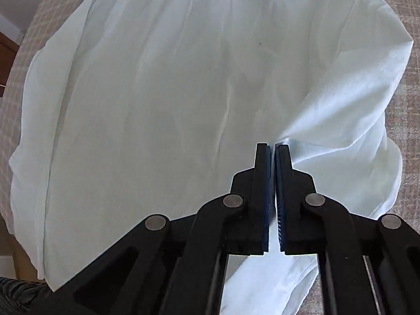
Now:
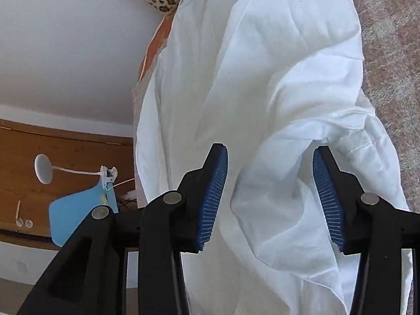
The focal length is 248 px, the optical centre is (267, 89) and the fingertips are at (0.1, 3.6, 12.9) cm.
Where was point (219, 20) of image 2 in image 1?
out of view
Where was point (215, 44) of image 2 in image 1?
[188, 11]
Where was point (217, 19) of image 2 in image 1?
out of view
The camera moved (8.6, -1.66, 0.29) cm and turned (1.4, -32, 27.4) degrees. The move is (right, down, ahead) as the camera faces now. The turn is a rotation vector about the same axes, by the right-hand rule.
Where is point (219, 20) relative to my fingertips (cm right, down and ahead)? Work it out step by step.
Match in image 1: out of view, so can't triangulate
Depth by eye ≈ 26.5 cm
Right of the camera ≈ -5.4 cm
Down from the camera ≈ -7.7 cm
From the fingertips = (right, down, depth) - fingertips = (-5.4, -7.7, 26.5) - (0.1, 3.6, 12.9) = (-5.5, -11.3, 13.6) cm
Between the fingers? no
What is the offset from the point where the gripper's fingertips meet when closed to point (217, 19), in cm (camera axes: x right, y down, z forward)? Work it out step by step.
Match in image 1: out of view, so can't triangulate
Depth by eye ≈ 26.9 cm
Right of the camera ≈ -5.7 cm
Down from the camera ≈ -8.0 cm
From the fingertips = (right, down, depth) - fingertips = (-5.7, -8.0, 26.9) - (0.1, 3.6, 12.9) = (-5.8, -11.6, 14.0) cm
Between the fingers? no
